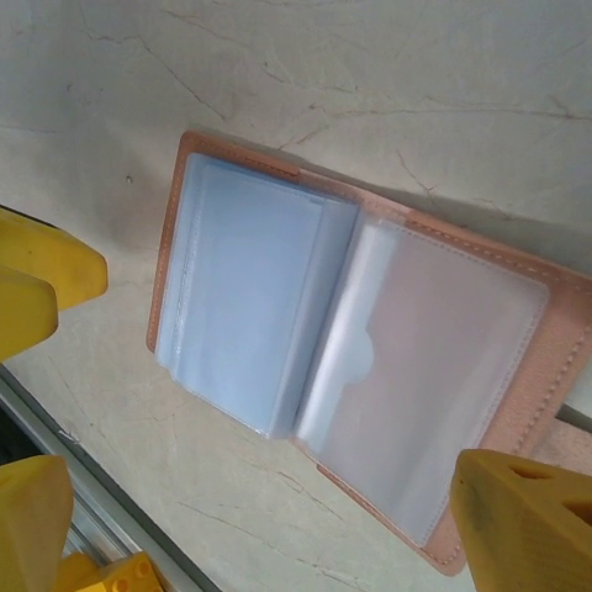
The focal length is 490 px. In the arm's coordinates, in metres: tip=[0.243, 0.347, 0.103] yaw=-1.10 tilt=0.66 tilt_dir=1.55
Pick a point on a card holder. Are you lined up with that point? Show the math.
Card holder: pixel (358, 327)
Spot straight below the gripper: (406, 364)
Offset right in the picture ≈ -0.017 m
Offset up in the picture ≈ 0.011 m
Picture right, in the arm's axes = (cos(yaw), sin(yaw)) = (cos(-1.10), sin(-1.10)) = (0.454, -0.891)
Picture up, in the arm's axes = (-sin(yaw), cos(yaw)) = (0.891, 0.454)
Move = offset right × picture right + offset up × picture up = -0.017 × (0.454, -0.891) + 0.011 × (0.891, 0.454) = (0.002, 0.020) m
Goal = tip + move = (0.243, 0.347) + (0.002, 0.020) = (0.245, 0.367) m
Distance to move = √(0.002² + 0.020²) = 0.02010 m
Lined up (within 0.02 m)? 0.02010 ≥ 0.02, so no
